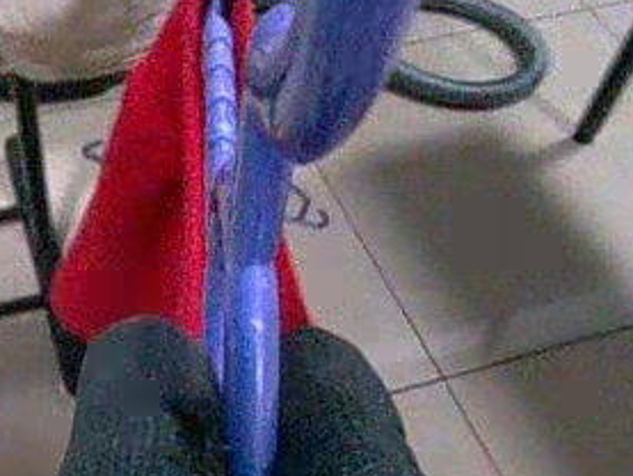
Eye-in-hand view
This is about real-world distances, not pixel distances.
point column 321, row 69 to point column 275, row 140 straight line = 0.6 centimeters
depth to point column 588, row 323 = 106.8 centimeters
foreground pick, point column 321, row 69 vs point column 547, row 426 = point column 321, row 69
